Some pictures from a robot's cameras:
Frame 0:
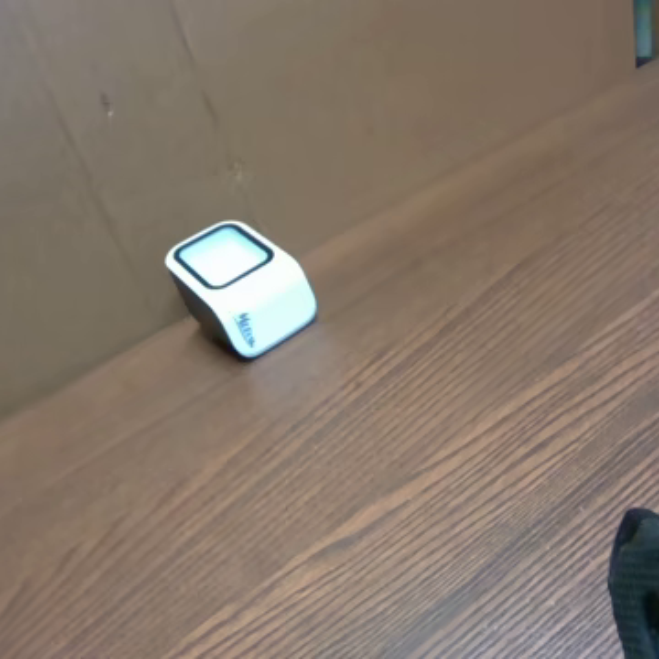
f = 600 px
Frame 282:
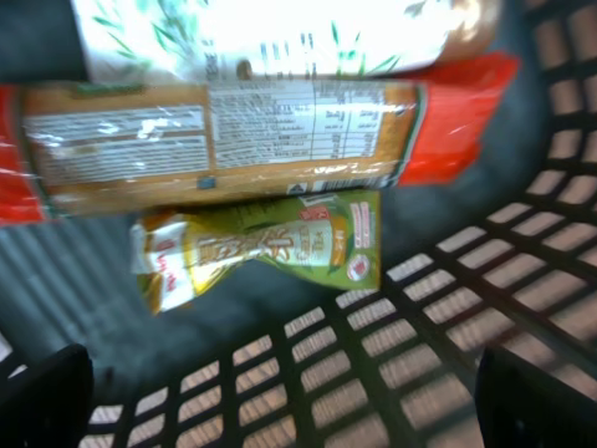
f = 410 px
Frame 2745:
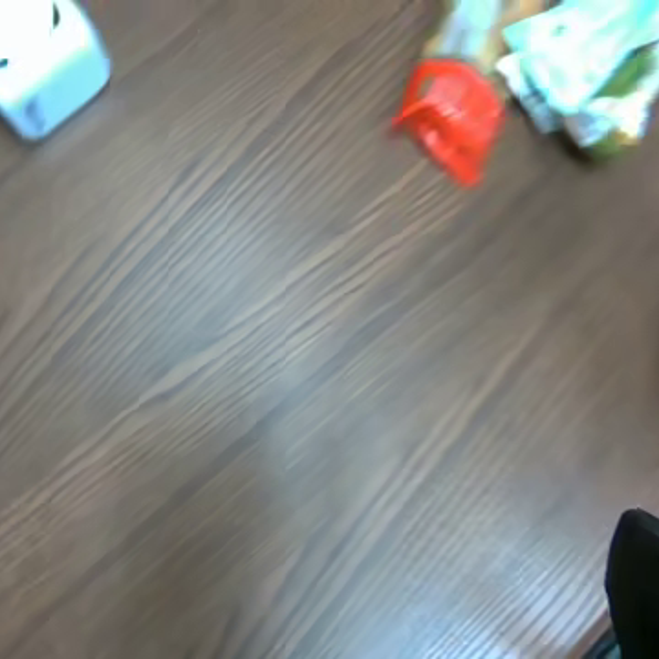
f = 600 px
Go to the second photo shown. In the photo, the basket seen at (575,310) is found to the right of the gripper.
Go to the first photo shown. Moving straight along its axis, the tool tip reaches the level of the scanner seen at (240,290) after 40.4 centimetres.
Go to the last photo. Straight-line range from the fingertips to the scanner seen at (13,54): 43.6 centimetres.
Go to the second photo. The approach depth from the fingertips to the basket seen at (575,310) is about 7.8 centimetres.
